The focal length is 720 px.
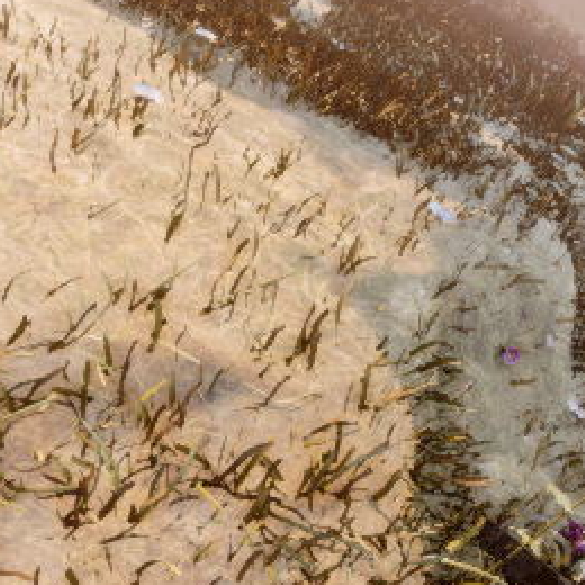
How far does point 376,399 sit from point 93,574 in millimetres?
1698

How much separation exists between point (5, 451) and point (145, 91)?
288cm

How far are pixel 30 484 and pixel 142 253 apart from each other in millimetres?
1604

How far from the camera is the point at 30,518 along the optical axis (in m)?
2.83

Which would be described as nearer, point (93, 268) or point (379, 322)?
point (93, 268)

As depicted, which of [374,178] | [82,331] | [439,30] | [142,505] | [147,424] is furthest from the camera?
[439,30]

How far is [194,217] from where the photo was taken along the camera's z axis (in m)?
4.67

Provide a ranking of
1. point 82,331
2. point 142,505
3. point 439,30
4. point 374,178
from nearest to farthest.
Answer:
point 142,505
point 82,331
point 374,178
point 439,30

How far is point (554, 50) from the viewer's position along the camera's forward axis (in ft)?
99.3

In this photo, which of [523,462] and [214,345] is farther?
[523,462]

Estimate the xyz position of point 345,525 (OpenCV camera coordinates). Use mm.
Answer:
(251, 1075, 3237)

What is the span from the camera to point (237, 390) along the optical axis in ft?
12.1

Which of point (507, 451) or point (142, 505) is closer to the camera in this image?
point (142, 505)

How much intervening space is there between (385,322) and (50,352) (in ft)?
7.04

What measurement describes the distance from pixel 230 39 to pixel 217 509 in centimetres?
619

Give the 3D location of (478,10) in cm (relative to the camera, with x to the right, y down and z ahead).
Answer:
(671, -1000, 2585)

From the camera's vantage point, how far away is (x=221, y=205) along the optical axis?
179 inches

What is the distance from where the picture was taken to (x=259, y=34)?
295 inches

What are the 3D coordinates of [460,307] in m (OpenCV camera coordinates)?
(1.39, 0.13, 5.83)

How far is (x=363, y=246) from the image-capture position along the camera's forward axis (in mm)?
4891

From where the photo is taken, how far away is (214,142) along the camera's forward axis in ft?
18.5

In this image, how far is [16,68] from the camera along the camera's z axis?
16.8ft

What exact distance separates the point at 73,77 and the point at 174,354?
9.29 feet
